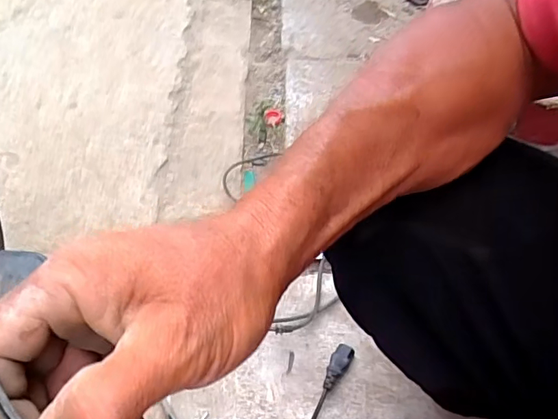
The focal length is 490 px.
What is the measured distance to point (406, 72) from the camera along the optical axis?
0.27 m

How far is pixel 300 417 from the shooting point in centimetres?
61.0

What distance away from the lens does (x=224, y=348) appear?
17.1 centimetres

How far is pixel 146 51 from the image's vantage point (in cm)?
107.7

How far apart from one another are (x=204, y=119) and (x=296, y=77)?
23.7cm

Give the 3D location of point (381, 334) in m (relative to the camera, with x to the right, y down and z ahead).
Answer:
(0.077, 0.097, 0.381)

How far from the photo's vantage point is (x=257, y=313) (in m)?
0.18

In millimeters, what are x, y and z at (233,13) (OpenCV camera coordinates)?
(-117, -485, 1236)

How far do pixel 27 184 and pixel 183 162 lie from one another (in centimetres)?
28.5

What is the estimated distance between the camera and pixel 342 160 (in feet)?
0.77

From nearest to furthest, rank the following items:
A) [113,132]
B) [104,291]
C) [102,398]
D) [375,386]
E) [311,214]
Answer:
[102,398], [104,291], [311,214], [375,386], [113,132]

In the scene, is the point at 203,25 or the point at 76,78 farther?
the point at 203,25

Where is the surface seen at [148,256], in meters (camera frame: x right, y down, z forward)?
(-0.048, 0.017, 0.176)

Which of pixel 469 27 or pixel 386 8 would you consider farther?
pixel 386 8

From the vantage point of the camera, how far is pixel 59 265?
172 mm

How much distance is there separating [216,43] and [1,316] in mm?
1072

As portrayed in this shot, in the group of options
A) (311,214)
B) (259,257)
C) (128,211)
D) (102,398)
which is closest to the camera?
(102,398)

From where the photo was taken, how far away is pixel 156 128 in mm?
955

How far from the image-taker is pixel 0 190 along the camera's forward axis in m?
0.85

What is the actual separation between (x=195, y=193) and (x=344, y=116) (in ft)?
2.23

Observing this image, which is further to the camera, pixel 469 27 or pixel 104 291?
pixel 469 27

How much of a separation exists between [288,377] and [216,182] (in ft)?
1.34

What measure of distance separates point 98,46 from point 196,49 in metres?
0.21
